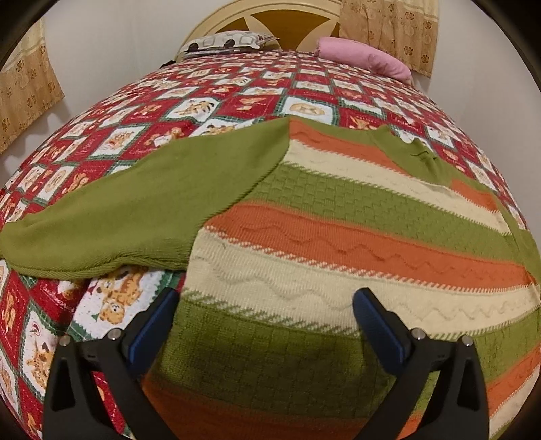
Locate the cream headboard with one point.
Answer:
(270,13)

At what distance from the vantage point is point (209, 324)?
0.09 meters

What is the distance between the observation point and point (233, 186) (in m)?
0.15

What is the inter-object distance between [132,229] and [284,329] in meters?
0.12

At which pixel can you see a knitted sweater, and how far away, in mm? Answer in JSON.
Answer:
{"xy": [338, 216], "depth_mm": 132}

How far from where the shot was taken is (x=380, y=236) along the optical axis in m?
0.12

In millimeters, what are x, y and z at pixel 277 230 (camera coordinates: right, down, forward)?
(8, 0, 121)

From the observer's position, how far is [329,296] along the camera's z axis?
0.10 meters

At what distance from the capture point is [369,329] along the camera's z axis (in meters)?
0.08

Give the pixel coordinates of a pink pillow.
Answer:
(365, 57)

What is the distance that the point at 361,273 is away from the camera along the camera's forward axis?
10.7cm

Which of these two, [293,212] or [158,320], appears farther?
[293,212]

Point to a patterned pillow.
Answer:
[226,40]

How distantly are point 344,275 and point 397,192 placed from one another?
0.11 meters

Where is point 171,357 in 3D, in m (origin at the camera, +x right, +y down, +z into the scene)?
(-0.043, 0.059, 0.076)

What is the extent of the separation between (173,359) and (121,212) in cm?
11.9

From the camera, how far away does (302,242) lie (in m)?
0.12

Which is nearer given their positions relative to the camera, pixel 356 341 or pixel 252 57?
pixel 356 341

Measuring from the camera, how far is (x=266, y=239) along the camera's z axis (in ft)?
0.38

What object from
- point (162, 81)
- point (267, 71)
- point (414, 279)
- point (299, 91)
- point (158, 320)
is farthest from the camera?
point (162, 81)

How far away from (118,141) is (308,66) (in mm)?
665
